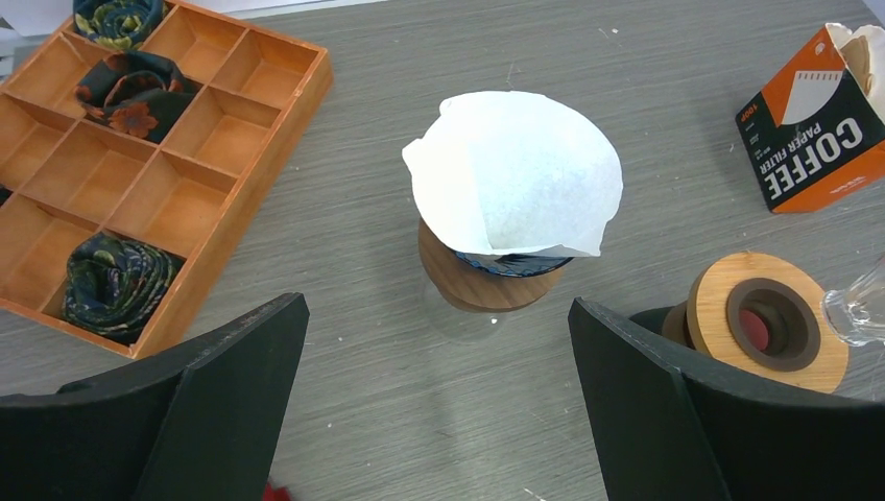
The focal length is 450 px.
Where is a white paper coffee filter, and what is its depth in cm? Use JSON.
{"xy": [517, 171], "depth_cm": 27.1}
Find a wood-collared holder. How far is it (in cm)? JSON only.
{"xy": [475, 287], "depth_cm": 28.0}
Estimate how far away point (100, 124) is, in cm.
41.6
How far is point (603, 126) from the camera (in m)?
0.522
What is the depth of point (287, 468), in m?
0.363
